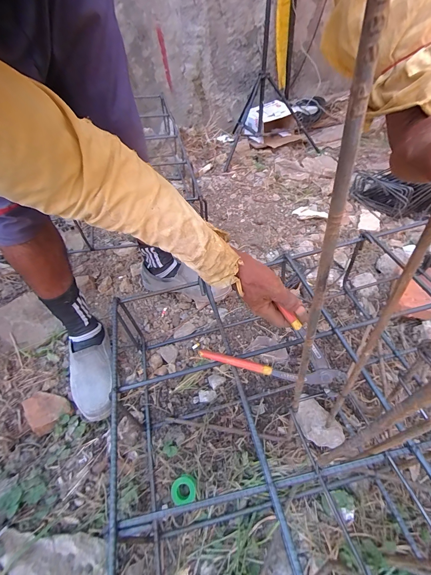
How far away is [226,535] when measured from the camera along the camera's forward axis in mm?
445

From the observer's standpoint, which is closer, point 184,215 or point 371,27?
point 371,27

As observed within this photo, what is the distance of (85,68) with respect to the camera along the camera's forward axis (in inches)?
15.79

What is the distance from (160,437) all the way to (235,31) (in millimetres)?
1975

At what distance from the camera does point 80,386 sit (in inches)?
23.46

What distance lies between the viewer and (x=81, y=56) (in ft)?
1.286

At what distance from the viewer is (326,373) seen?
14.62 inches

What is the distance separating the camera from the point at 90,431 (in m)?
0.562

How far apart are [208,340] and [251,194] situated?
71.6 centimetres

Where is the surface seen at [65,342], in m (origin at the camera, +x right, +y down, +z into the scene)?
(-0.406, 0.148, 0.718)

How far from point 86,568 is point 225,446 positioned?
0.279m

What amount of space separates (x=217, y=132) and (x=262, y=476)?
66.66 inches

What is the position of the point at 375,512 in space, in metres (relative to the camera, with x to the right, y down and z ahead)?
(0.273, 0.384, 0.452)

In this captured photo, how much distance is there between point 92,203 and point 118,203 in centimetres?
2.9

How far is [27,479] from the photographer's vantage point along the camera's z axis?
1.627ft

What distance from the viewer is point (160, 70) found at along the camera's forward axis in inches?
58.01

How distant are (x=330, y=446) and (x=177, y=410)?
1.023 ft

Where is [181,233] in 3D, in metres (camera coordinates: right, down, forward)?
(-0.044, -0.071, 0.348)

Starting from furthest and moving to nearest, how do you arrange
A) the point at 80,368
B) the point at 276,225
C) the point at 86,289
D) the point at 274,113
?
1. the point at 274,113
2. the point at 276,225
3. the point at 86,289
4. the point at 80,368

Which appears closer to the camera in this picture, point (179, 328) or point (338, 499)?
point (338, 499)

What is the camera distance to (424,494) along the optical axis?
469 millimetres

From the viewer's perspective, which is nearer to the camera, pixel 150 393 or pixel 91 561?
pixel 91 561

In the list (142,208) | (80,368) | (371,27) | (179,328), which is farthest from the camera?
(179,328)
